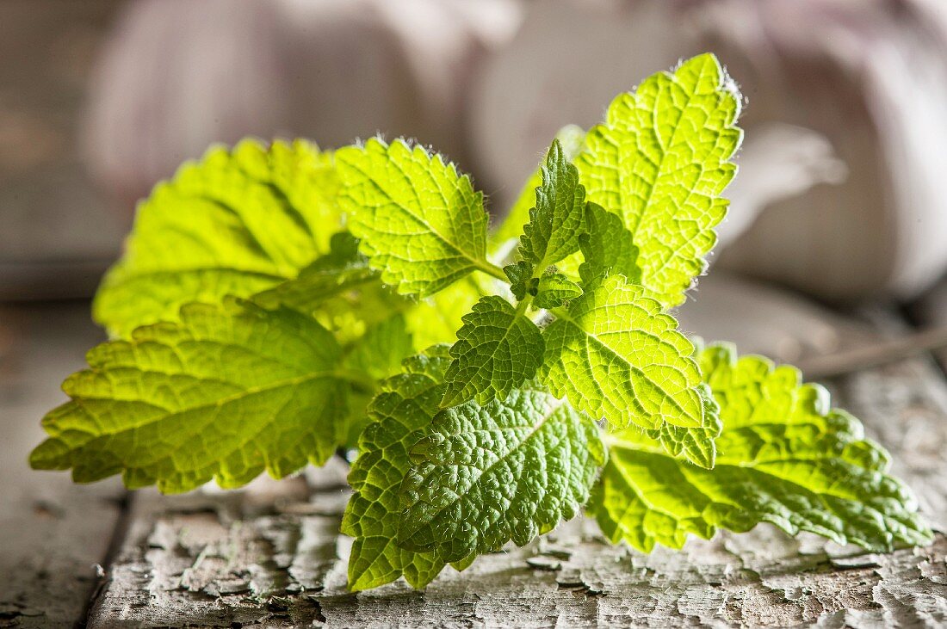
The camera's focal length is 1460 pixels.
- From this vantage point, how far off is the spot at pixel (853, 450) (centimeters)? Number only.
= 17.4
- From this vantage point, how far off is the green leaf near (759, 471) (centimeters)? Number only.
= 17.4
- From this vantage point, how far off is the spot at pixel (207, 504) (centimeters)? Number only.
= 20.5
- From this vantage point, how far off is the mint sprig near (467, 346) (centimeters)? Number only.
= 15.8
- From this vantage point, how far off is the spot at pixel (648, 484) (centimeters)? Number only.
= 17.4
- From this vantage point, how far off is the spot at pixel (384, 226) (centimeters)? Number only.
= 16.7
